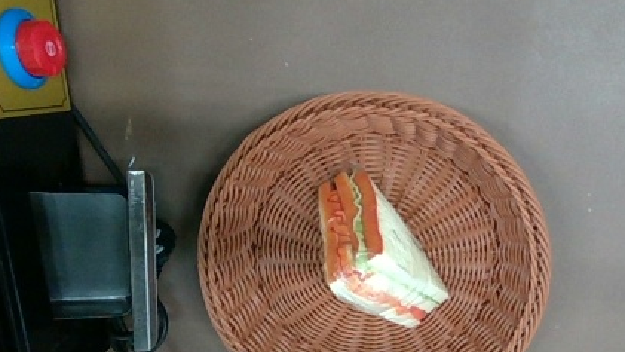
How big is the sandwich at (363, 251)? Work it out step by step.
Real size ~ 13.8 cm
Edges: (319, 189), (416, 324)
Size in the image = sqrt((416 - 319)**2 + (324 - 189)**2) = 166 px
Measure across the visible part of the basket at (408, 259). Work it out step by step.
Real size ~ 29.1 cm
Edges: (199, 259), (550, 259)
Size in the image = 550 - 199 = 351 px
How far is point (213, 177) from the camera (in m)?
0.523
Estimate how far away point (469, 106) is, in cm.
49.0
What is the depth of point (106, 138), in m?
0.520
